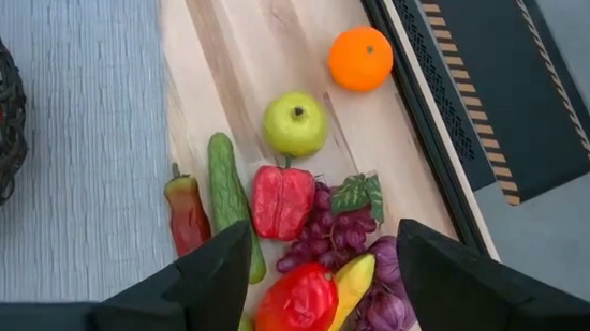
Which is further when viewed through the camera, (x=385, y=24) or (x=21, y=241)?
(x=385, y=24)

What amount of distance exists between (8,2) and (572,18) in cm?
227.3

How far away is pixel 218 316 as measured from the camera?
0.074m

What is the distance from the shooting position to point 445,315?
0.254 feet

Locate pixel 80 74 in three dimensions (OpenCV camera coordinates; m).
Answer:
(-0.248, -0.106, 0.404)

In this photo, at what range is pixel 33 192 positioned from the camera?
36.5 cm

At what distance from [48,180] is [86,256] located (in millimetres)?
92

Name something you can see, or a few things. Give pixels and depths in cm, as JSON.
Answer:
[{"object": "produce", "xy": [299, 222], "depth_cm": 36.6}]

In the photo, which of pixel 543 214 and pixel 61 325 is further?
pixel 543 214

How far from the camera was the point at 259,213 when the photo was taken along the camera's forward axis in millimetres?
363

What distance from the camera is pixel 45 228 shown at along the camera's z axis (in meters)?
0.359

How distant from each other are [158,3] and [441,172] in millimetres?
417

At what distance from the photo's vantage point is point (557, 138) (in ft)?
5.177

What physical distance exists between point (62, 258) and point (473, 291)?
1.335 feet

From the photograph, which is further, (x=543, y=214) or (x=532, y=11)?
(x=532, y=11)

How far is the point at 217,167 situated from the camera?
15.17 inches

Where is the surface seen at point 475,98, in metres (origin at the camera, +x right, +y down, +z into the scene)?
(0.786, -0.293, 1.531)

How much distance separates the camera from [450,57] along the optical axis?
1554 millimetres
